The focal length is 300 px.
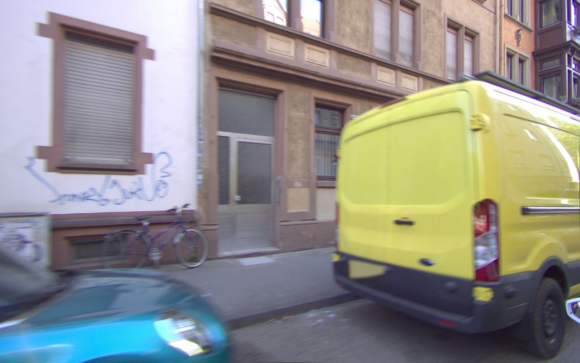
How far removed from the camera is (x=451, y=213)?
251cm

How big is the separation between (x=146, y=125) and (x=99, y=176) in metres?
1.13

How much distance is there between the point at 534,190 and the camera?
2.81 metres

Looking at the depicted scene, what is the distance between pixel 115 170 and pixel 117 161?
248mm

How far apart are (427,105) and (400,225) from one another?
3.67 ft

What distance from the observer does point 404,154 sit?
2933 mm

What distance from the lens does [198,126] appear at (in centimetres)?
572

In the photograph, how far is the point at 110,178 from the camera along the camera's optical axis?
5036 millimetres

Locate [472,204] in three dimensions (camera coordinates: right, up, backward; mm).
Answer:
(1490, -160, -2456)

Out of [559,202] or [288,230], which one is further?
[288,230]

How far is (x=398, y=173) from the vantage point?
2983 millimetres

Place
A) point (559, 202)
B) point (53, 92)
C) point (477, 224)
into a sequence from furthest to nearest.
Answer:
point (53, 92), point (559, 202), point (477, 224)

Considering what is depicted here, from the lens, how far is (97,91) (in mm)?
5088

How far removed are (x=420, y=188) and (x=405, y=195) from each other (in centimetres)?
16

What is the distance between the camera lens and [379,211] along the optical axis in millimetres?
3127

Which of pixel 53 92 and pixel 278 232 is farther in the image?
pixel 278 232

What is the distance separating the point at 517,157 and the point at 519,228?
0.62m

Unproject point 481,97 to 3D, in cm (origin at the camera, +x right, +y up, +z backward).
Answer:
(159, 69, -250)

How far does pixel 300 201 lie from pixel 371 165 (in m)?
3.79

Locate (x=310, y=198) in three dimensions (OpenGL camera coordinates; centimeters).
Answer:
(43, -33, -706)

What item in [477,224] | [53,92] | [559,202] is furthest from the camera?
[53,92]

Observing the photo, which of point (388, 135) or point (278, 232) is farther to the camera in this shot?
point (278, 232)

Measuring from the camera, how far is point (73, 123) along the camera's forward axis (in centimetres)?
493
